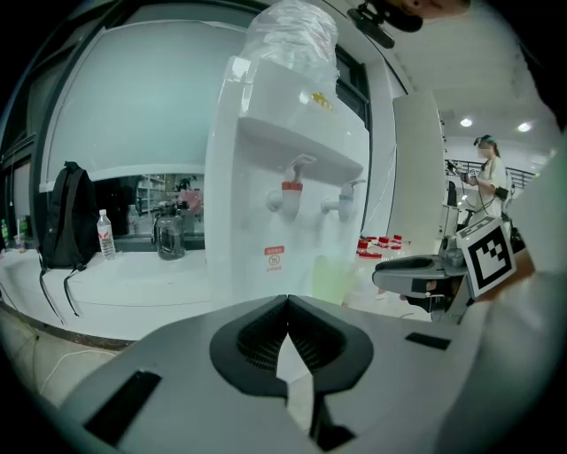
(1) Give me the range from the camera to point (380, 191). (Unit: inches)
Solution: 42.1 in
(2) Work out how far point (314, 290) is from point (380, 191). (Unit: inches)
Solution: 49.0 in
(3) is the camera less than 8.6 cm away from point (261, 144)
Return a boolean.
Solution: false
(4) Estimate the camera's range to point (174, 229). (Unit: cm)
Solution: 44.1 cm
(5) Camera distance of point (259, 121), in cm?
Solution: 11.9 cm
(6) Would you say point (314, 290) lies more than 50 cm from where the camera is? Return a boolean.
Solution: false
